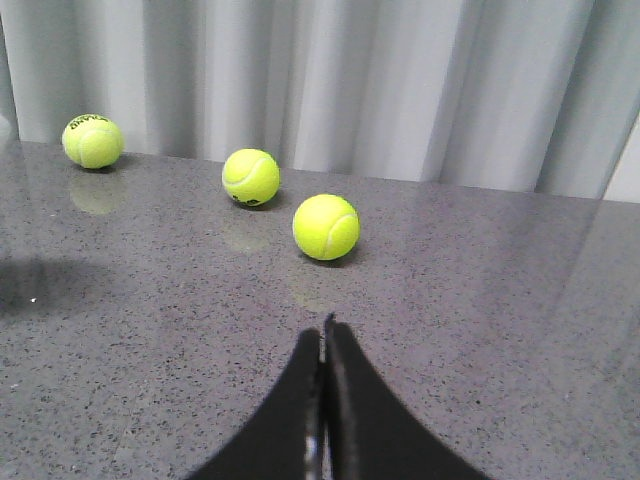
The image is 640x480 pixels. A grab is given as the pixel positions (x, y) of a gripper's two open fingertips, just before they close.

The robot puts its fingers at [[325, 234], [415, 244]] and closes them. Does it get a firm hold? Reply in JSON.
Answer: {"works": false, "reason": "finger_hits_object"}

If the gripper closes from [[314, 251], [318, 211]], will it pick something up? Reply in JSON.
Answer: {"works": true}

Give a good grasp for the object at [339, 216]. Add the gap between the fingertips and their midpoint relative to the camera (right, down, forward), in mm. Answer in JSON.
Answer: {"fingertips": [[286, 214], [362, 245]], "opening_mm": 89, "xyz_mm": [6, 1, 487]}

